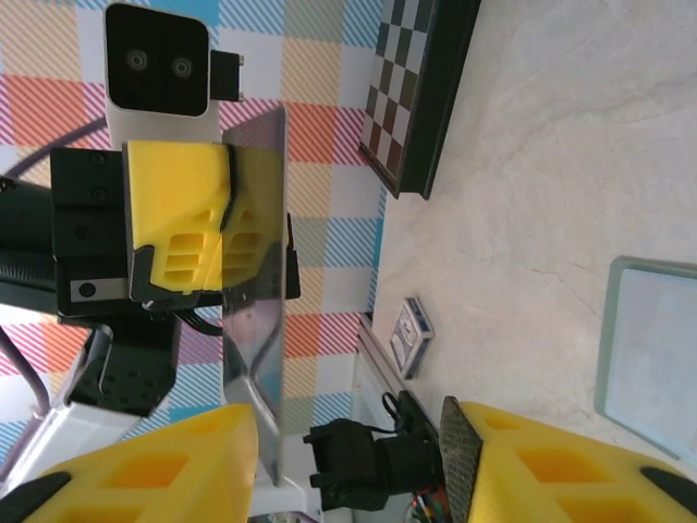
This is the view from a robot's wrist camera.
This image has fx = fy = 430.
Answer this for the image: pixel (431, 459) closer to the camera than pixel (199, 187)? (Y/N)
N
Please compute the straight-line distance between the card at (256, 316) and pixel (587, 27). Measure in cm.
~31.8 cm
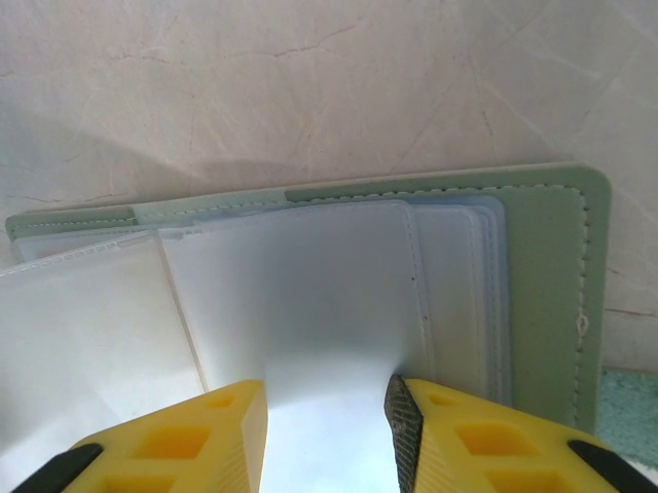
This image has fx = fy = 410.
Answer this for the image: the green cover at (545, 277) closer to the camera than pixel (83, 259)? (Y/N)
Y
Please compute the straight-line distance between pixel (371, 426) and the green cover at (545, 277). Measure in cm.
~5.2 cm
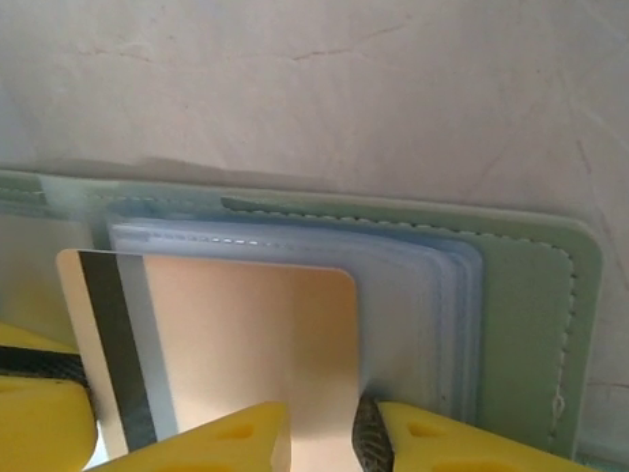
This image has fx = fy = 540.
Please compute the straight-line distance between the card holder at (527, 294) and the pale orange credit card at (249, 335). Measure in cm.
~4.5 cm
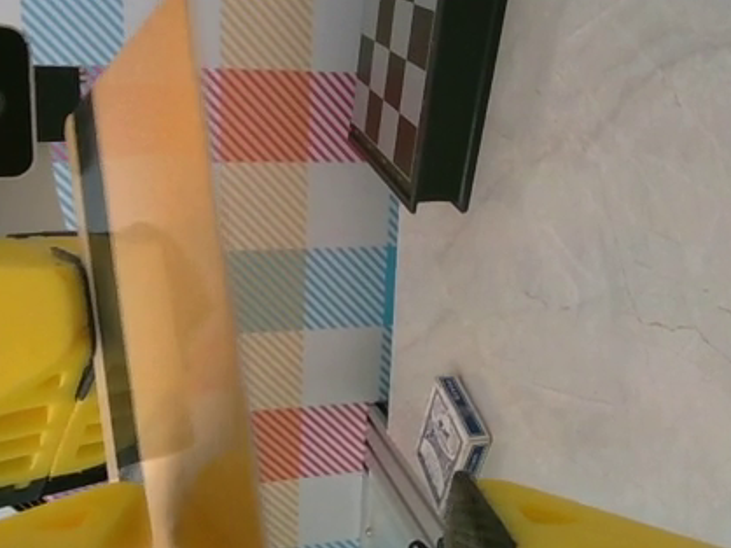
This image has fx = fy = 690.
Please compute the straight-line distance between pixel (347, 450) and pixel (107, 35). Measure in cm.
~49.5 cm
